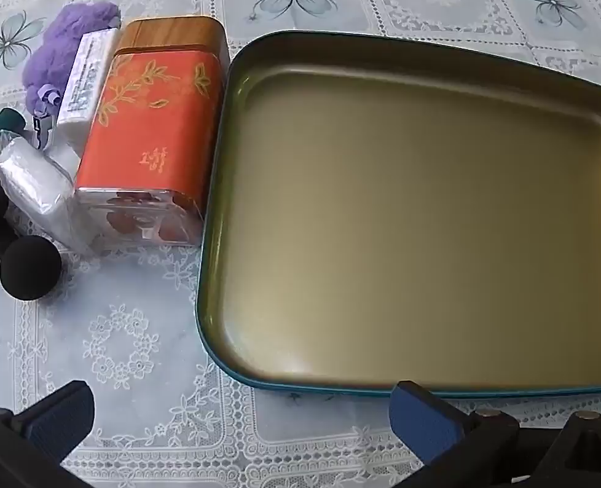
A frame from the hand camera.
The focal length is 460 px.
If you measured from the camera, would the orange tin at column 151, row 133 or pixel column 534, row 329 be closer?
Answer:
The orange tin at column 151, row 133 is closer.
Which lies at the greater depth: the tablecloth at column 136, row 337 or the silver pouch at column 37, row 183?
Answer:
I'd go with the tablecloth.
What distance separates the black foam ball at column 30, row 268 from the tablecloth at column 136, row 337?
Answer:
Straight line: 72 mm.
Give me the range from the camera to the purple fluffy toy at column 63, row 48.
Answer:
It's about 262 mm away.
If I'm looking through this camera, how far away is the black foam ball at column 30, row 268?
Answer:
Depth: 220 mm.
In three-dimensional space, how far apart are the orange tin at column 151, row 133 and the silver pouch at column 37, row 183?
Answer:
About 65 mm apart.
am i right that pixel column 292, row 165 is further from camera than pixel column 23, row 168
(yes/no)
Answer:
yes
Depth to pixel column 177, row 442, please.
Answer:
218 mm, roughly.
